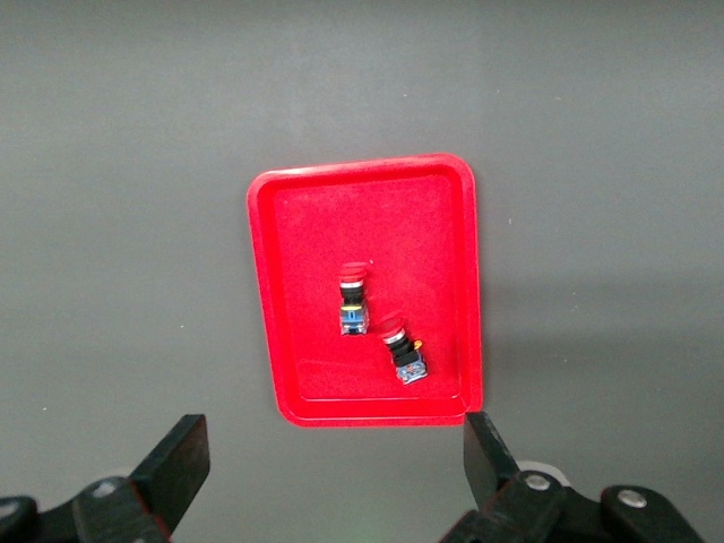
- how far away is the tray seen at (266, 295) from the camera in this shot
Roughly is fine.
- 22 in.
- Camera-wise, point (19, 402) or point (468, 204), which is closer?
- Point (468, 204).
- Give me the depth of point (492, 318). Roughly is fine.
- 21 in.
- How far off is point (508, 123) from whoever took this picture? Roughly is fine.
- 19 in.
- What's the distance to point (328, 169) from the camera position? Roughly is fine.
- 20 in.
